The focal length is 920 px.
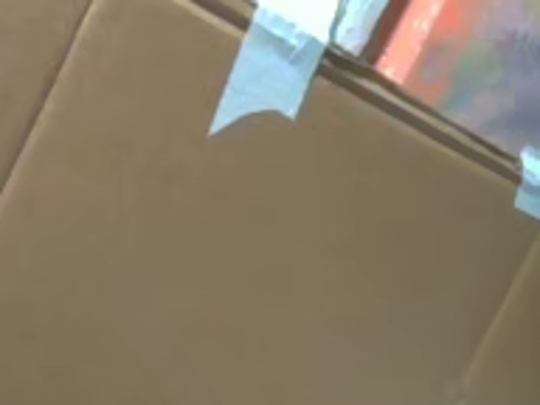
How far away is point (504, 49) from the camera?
0.617 metres

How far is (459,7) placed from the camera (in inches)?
23.17

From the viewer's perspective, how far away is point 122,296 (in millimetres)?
538

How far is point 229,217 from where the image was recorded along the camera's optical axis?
55.4 centimetres

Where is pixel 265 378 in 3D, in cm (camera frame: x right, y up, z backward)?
(-0.1, -11.5, -60.6)

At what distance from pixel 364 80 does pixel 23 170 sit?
0.201 m

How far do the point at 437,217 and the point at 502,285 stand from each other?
0.316 feet

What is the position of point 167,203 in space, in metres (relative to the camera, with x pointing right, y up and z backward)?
(-0.053, -0.002, -0.533)

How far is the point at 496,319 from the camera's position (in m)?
0.698

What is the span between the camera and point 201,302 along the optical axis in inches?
22.16

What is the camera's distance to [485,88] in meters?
0.620

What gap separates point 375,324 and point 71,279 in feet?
0.709

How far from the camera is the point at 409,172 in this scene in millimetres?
609

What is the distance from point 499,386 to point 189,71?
1.243 feet

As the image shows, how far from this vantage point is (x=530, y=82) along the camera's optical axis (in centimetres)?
63.8

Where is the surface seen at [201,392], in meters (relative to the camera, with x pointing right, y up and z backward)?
(-0.040, -0.118, -0.584)
